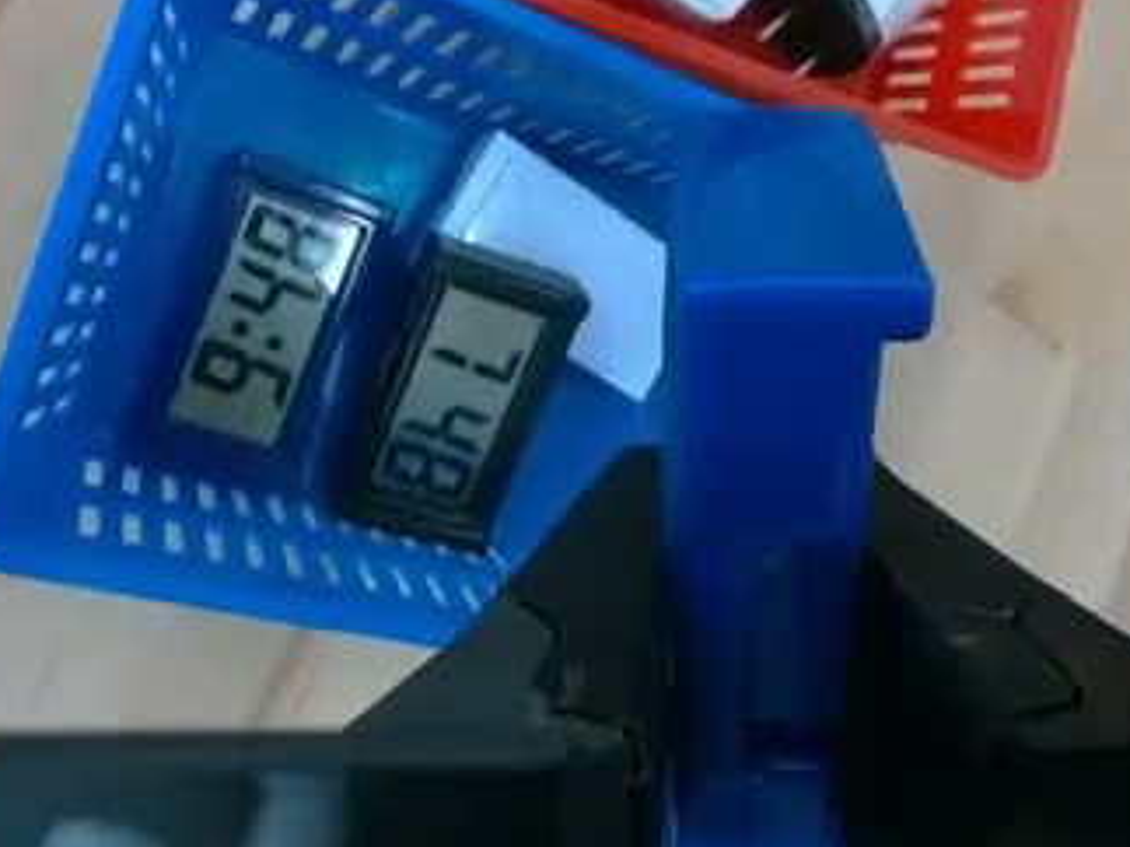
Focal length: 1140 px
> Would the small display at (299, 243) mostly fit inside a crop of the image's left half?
yes
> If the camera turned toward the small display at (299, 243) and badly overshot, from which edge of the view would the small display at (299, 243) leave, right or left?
right
